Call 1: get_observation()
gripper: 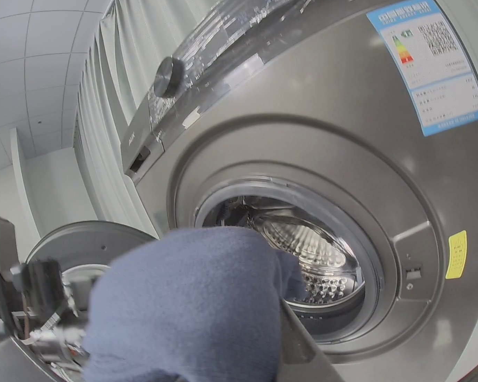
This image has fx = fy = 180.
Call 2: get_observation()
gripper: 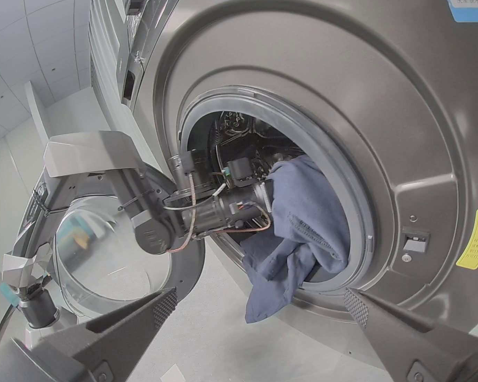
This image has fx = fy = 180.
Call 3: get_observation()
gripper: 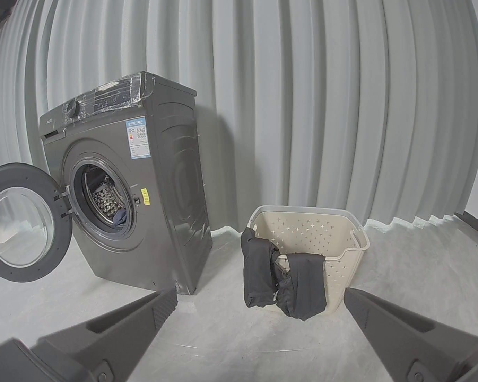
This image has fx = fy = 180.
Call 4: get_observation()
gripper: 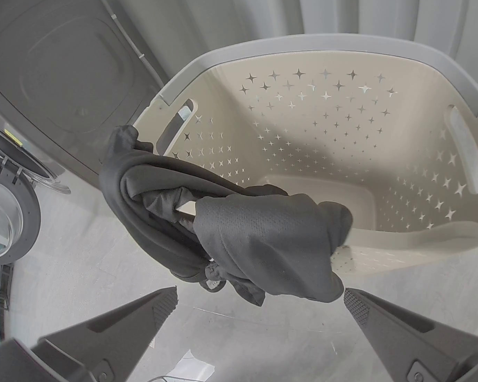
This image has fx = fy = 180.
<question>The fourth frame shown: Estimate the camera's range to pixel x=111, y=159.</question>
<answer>I'd say 0.161 m.</answer>
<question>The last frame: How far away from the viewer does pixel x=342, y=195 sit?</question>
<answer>Maybe 0.412 m.</answer>
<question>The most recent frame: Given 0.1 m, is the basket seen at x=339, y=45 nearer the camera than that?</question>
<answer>no</answer>
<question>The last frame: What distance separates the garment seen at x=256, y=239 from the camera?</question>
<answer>Its depth is about 0.118 m.</answer>
